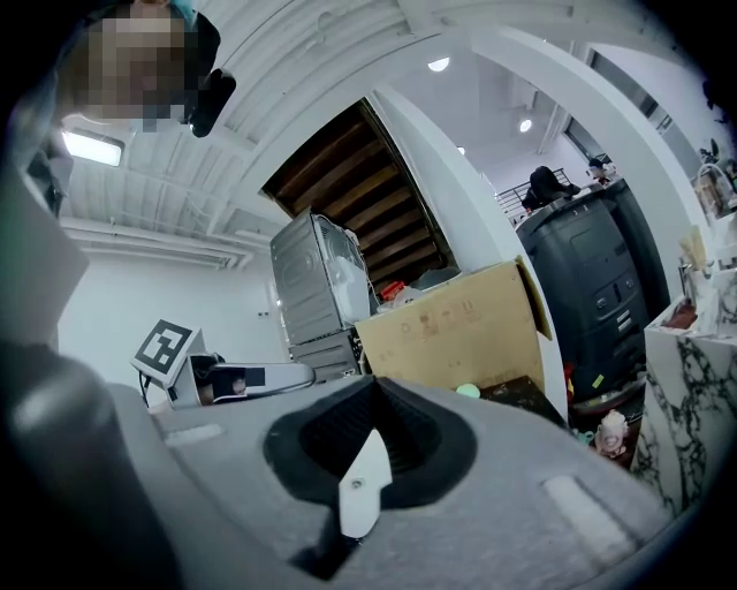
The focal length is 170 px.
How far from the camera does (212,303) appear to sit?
2.050 metres

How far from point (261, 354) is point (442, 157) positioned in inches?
124.22

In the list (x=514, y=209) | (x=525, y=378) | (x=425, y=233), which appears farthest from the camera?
(x=514, y=209)

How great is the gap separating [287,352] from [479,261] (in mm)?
3057

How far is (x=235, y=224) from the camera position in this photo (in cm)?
199.8

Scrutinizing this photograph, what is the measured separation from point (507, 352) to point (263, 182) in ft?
7.276

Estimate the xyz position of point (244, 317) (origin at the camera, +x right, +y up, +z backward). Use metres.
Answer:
(-2.011, -0.390, -2.401)

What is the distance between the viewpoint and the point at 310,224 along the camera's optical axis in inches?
44.63

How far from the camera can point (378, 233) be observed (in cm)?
220.4

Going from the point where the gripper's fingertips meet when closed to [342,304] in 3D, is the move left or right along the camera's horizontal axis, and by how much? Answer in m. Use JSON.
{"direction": "left", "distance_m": 0.170}

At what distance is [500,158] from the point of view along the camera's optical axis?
12.889ft

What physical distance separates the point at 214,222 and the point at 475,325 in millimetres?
2434

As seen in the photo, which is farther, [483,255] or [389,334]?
[483,255]

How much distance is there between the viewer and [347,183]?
1.736 m

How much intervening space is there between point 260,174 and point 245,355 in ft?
7.884

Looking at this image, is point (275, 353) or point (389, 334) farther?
point (275, 353)

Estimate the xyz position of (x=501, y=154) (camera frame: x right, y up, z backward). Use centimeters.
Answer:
(407.4, 433.6, -387.0)

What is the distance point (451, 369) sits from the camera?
48.1 centimetres

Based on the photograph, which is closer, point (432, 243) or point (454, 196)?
point (454, 196)

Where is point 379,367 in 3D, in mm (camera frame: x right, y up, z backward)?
(27, -261, -586)

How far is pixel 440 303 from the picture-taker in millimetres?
486

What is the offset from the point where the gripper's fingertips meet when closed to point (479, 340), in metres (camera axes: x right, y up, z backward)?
(0.317, -0.084, -0.342)

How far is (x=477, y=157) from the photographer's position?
416.8cm

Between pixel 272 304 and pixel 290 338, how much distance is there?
6.772ft

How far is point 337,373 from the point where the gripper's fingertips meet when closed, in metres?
1.014

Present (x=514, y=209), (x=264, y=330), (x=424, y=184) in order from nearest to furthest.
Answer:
1. (x=424, y=184)
2. (x=264, y=330)
3. (x=514, y=209)

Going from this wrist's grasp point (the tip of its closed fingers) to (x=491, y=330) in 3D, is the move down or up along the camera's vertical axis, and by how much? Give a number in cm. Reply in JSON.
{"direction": "down", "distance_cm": 5.3}
